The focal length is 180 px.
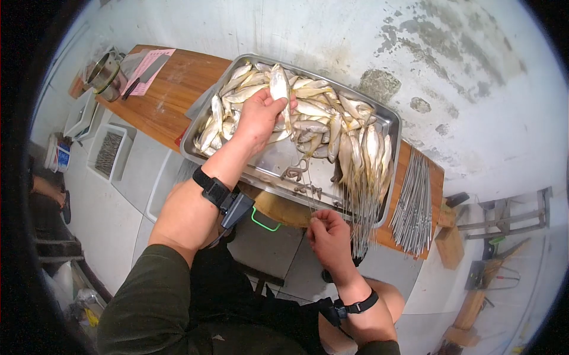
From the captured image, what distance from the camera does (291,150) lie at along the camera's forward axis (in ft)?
1.620

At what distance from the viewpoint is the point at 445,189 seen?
4.349ft

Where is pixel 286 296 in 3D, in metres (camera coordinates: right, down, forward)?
(-0.084, 0.545, 0.706)

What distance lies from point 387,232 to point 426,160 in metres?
0.382

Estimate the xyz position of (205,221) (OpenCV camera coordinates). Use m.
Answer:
(-0.154, 0.067, 0.248)

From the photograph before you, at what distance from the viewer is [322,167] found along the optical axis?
50.3cm

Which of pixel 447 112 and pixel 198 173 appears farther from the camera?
pixel 447 112

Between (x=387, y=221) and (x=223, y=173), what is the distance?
543mm

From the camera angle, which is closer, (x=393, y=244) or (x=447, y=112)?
(x=447, y=112)

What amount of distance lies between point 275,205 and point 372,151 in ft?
0.951

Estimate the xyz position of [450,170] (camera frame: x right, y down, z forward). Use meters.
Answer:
(0.727, -0.038, 0.691)

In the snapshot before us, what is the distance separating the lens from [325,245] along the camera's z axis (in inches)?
11.58

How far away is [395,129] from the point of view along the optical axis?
1.762 ft

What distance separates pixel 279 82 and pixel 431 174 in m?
0.718

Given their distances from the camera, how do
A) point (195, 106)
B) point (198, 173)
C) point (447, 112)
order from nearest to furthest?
point (198, 173), point (447, 112), point (195, 106)

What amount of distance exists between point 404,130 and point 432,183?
0.872 feet

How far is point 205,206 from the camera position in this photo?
249 millimetres

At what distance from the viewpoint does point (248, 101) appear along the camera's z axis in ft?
0.967

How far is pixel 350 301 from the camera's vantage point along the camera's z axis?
275 mm

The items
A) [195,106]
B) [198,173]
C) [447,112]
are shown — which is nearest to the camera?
[198,173]

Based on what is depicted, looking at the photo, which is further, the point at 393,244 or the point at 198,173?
the point at 393,244

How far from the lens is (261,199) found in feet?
1.492

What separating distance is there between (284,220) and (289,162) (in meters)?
0.154
